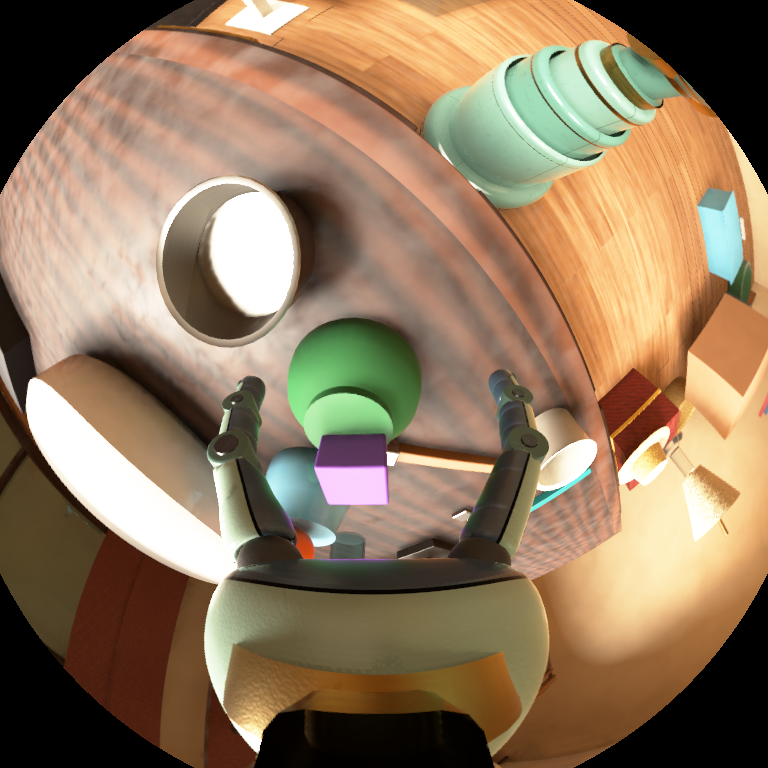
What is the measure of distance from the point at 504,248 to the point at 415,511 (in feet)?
1.14

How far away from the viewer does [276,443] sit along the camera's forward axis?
266 mm

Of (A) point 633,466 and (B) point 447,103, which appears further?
(A) point 633,466

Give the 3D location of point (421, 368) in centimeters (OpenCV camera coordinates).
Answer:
(3.2, -1.3, 21.7)

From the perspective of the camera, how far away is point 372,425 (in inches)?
6.52

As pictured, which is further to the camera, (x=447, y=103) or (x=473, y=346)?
(x=447, y=103)

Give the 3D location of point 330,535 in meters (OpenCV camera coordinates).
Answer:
(-0.055, 0.154, 0.228)

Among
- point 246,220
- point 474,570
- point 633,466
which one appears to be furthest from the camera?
point 633,466

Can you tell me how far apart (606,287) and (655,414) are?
2.534 ft

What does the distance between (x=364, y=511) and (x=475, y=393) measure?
0.24 metres

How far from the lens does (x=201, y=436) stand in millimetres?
264

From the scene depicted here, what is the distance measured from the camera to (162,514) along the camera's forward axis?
0.17 m

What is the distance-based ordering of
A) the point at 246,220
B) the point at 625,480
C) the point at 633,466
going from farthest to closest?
1. the point at 625,480
2. the point at 633,466
3. the point at 246,220

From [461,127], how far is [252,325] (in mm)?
715

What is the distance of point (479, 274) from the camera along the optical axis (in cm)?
17.3

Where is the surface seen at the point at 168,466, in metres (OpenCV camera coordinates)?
(-0.220, 0.084, 0.189)

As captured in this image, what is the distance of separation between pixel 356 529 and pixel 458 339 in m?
0.35

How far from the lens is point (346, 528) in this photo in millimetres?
378

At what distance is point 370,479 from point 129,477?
0.23 m

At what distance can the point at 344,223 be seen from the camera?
153 millimetres

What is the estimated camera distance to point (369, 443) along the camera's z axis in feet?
0.53

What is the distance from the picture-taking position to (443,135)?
0.48 metres

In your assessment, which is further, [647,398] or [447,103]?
[647,398]
